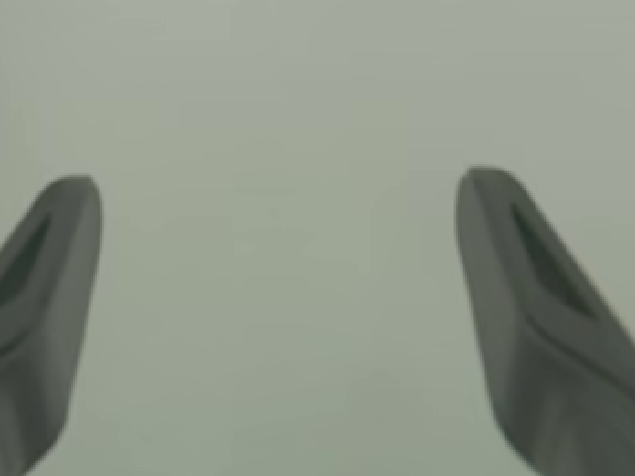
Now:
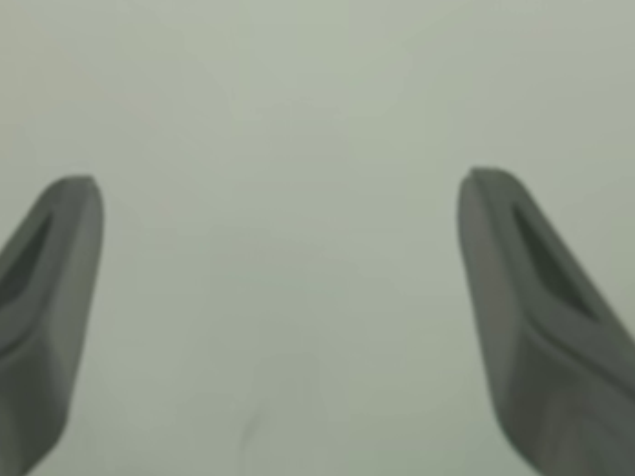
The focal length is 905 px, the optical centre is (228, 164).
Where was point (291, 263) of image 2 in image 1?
[406, 463]
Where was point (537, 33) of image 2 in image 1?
out of view
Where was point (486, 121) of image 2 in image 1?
out of view
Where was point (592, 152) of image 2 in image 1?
out of view
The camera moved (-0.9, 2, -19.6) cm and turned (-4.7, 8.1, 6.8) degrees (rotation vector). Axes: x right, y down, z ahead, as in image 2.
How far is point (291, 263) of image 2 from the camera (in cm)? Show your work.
Same point in image 1: (406, 463)
Lens distortion: small
Without the rotation = (406, 463) rotated by (4.7, -8.1, -6.8) degrees = (302, 363)
Disparity in y = 363 − 263 = 100 px
Pixels from centre = 363 − 164 = 199 px
Depth = (focal length × move down − pixels from centre × move ahead) ÷ disparity = (905 × 2 − 199 × (-19.6)) ÷ 100 = (1810 − (-3900.4)) ÷ 100 = 5710.4 ÷ 100 = 57.1 cm
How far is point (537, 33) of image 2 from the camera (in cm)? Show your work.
Same point in image 1: out of view, so can't triangulate
Depth ≈ 48.2 cm
